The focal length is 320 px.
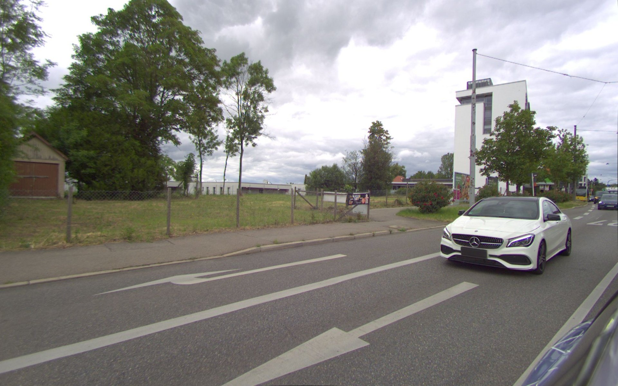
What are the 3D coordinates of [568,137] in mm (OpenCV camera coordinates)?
(35997, -6851, 43601)

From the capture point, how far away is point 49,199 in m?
18.7

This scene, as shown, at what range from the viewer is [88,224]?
10352mm

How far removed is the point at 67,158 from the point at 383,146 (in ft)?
162

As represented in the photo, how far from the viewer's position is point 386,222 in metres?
13.9

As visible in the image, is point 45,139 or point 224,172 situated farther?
point 224,172

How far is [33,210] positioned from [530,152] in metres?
33.2

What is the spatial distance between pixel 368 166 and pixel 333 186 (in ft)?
28.3

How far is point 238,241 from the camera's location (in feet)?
27.9

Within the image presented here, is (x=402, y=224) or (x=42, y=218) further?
(x=402, y=224)

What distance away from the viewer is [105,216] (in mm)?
12127

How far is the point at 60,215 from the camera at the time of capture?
1175cm

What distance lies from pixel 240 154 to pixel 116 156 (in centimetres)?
1313

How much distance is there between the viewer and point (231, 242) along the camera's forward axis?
27.4 ft

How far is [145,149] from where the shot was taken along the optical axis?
2442cm

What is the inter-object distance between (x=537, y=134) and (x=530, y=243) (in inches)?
930

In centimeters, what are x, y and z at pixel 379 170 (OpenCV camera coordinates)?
(1390, -348, 5998)

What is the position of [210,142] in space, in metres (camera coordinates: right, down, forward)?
(-11.40, -5.42, 38.36)

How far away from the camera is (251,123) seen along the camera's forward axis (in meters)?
31.4

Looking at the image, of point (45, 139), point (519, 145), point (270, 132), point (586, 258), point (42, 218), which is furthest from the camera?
point (270, 132)

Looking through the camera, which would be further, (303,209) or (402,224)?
(303,209)

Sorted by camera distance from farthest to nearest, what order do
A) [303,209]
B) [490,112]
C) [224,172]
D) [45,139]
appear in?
[490,112] → [224,172] → [45,139] → [303,209]

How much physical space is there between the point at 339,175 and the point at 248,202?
117 feet
